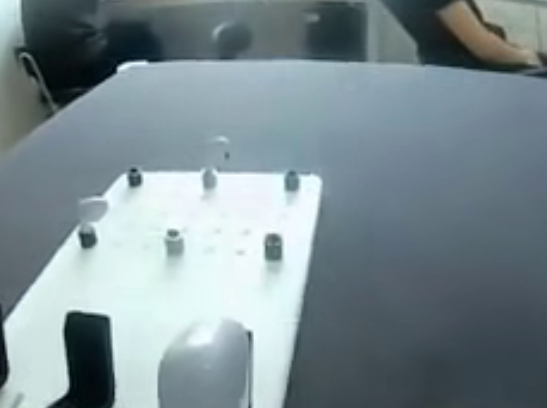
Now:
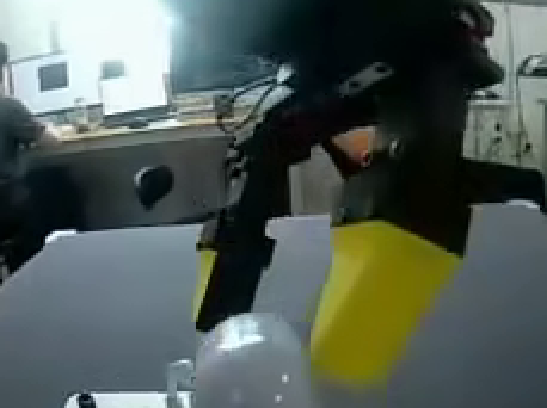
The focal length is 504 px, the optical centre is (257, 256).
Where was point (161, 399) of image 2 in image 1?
[199, 175]
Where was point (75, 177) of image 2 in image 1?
[155, 30]
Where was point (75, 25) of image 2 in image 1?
out of view
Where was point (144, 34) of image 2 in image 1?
out of view
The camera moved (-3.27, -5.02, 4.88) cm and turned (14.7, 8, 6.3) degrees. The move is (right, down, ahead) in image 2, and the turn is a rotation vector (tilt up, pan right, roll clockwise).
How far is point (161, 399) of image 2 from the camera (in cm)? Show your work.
Match in image 1: (199, 175)
Lens distortion: too large to triangulate
Depth ≈ 31.8 cm
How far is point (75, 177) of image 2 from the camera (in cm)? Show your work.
Match in image 1: (155, 30)
Lens distortion: too large to triangulate
Depth ≈ 214.9 cm
